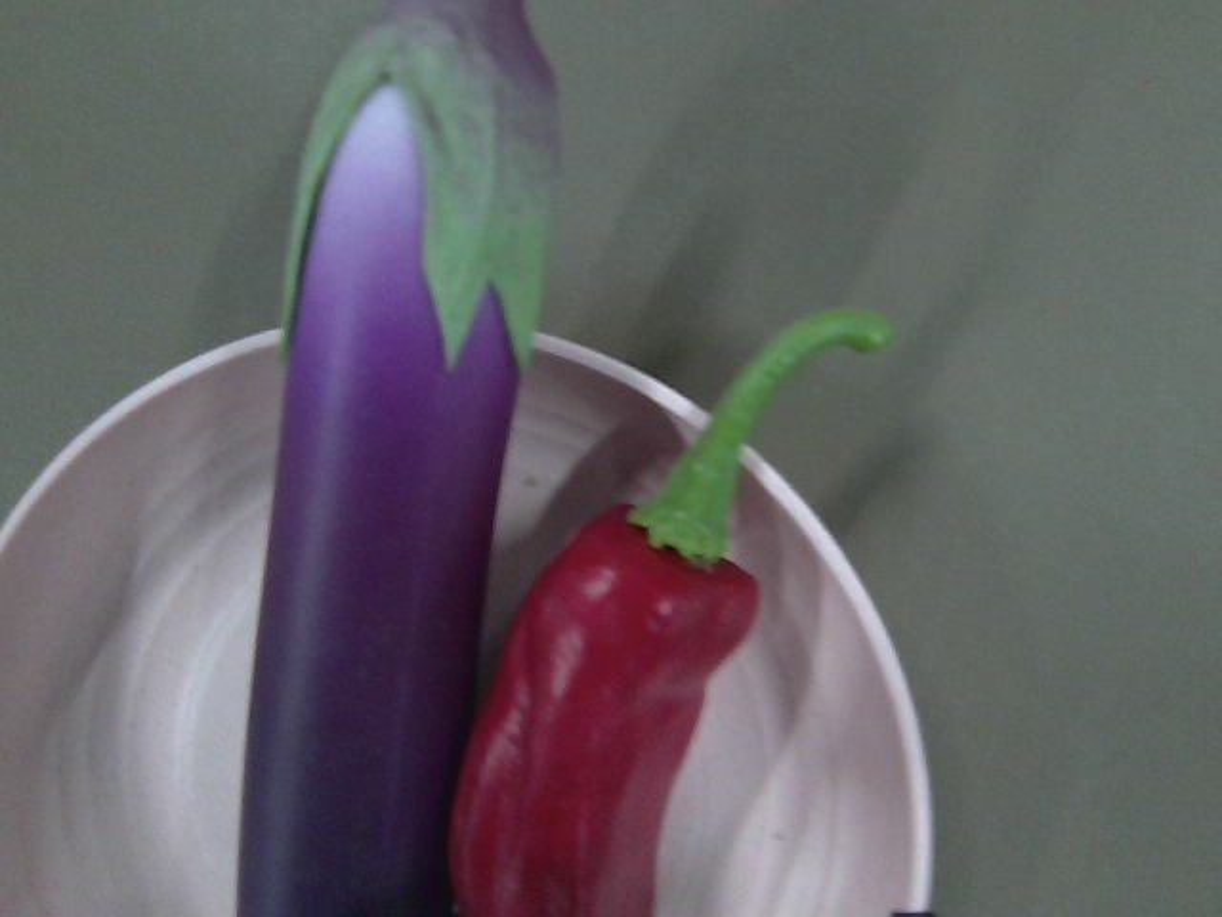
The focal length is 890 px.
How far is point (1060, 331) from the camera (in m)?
0.173
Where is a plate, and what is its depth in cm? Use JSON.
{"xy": [134, 543], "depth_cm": 19.2}
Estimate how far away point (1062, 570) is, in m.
0.176
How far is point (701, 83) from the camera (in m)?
0.180
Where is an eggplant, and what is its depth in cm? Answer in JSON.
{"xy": [413, 281], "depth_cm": 12.3}
